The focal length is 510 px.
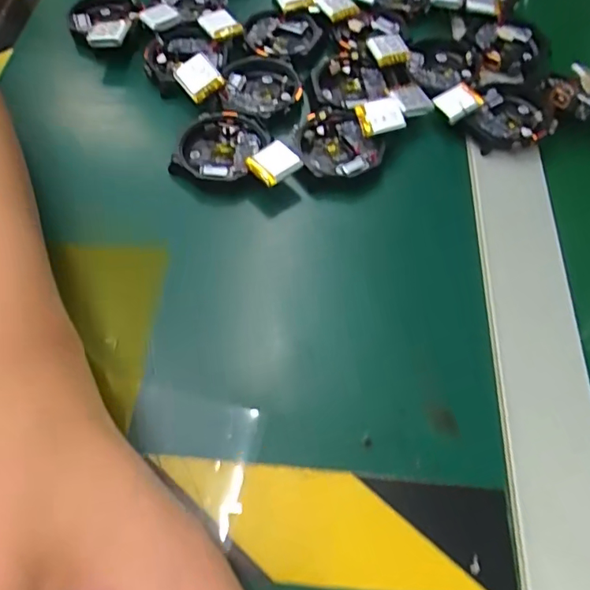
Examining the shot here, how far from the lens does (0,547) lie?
12.1 centimetres

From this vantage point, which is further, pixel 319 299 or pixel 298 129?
pixel 319 299

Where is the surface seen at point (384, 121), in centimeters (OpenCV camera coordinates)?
(4.8, -9.2, 27.2)

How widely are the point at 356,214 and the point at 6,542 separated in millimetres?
216

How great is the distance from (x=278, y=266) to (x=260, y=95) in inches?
3.97

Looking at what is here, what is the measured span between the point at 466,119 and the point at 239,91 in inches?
5.09

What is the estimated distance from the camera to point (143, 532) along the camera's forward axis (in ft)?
0.42

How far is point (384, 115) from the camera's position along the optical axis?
0.27 meters

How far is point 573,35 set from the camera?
47.7 centimetres

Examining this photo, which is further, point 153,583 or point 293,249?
point 293,249

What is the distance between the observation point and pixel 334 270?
30.5cm

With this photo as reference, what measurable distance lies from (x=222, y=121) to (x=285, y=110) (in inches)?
1.46

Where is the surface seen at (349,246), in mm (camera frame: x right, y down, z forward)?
(31, -28, 296)

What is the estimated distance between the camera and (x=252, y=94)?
300 millimetres

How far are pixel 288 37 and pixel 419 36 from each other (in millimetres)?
84

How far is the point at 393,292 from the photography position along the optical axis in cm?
31.5

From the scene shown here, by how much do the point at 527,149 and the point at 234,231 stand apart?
6.59 inches

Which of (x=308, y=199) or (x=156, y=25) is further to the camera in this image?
(x=156, y=25)

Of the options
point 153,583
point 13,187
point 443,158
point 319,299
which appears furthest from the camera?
point 319,299

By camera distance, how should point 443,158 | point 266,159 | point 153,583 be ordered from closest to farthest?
point 153,583 < point 266,159 < point 443,158

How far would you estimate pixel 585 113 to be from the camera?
0.28 meters

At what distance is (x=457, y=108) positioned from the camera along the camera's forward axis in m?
0.28

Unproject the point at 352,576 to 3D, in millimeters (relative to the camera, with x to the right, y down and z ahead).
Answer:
(20, 99, 179)
